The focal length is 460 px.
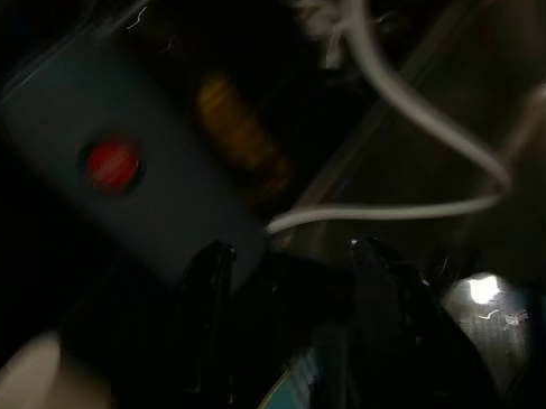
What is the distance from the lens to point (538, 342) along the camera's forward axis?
0.207 m

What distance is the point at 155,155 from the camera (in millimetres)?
355

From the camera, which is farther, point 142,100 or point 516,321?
point 142,100

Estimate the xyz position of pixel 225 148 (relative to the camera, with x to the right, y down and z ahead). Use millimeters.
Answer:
(-49, -60, 474)

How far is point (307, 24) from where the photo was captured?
0.554m

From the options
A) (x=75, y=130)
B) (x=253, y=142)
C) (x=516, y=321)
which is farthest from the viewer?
(x=253, y=142)

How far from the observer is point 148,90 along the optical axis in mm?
356

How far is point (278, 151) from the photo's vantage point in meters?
0.508

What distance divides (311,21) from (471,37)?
230 mm

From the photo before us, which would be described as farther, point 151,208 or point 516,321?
point 151,208

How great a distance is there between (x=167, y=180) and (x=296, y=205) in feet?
0.554

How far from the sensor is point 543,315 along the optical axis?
214 millimetres

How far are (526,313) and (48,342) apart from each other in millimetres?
341

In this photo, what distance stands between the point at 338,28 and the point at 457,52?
183 mm

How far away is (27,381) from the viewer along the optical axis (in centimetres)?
35.1

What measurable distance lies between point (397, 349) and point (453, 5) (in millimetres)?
662

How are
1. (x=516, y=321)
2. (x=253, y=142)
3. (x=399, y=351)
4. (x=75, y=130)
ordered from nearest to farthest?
(x=399, y=351), (x=516, y=321), (x=75, y=130), (x=253, y=142)

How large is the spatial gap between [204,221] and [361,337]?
1.014 ft

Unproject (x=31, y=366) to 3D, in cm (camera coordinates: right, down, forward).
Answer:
(-19.0, 12.8, 36.1)

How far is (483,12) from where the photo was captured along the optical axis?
0.620 metres

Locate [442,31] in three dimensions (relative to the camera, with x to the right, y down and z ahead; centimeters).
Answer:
(22.0, -22.6, 60.0)

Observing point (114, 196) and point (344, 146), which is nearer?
point (114, 196)

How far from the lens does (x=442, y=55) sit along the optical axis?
1.940 feet
